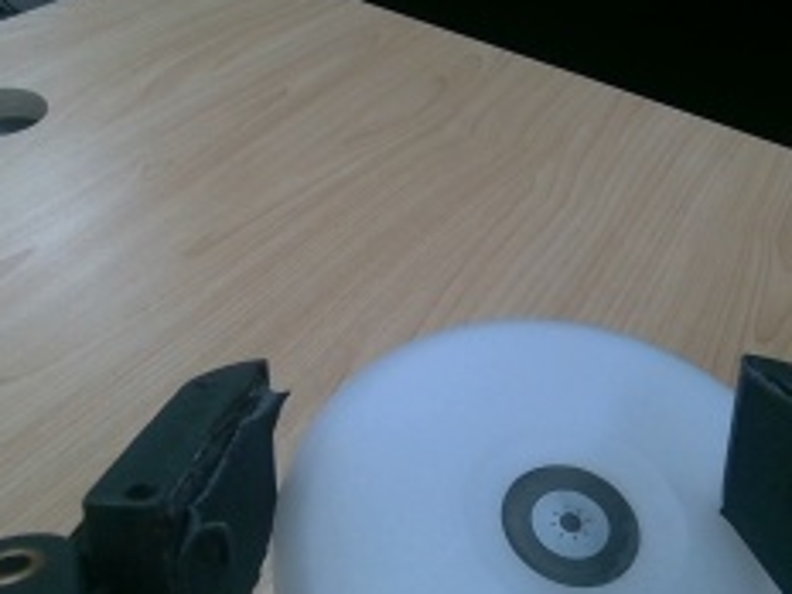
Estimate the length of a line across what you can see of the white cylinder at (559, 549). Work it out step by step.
Real span ≈ 5.8 cm
Endpoints: (274, 549), (745, 549)
Apparent span = 745 - 274 = 471 px
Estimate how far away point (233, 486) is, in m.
0.081
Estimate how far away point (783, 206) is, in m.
0.383
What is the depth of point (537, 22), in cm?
53.7
